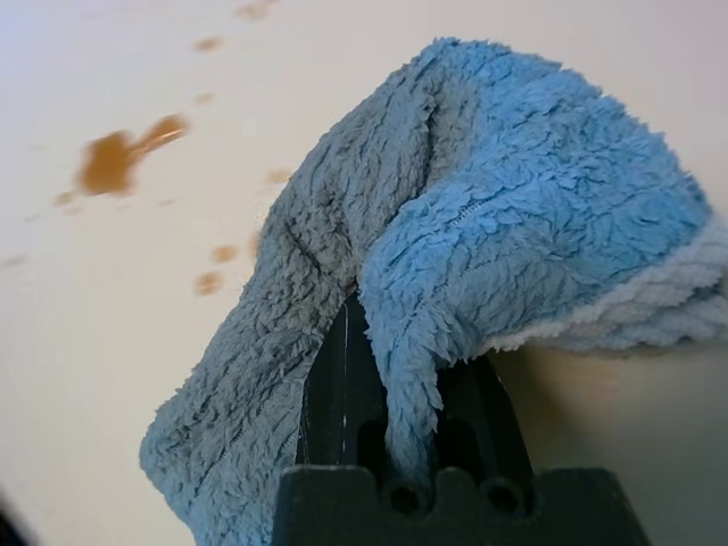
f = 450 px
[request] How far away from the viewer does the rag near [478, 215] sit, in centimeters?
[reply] ~8.5 centimeters
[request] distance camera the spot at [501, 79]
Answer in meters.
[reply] ~0.102 meters
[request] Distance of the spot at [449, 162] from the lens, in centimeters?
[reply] ~10.5 centimeters
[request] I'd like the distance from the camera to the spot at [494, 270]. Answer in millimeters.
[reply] ~83 millimeters
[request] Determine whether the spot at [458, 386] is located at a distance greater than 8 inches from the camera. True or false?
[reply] False
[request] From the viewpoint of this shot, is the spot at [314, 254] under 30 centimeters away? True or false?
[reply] True
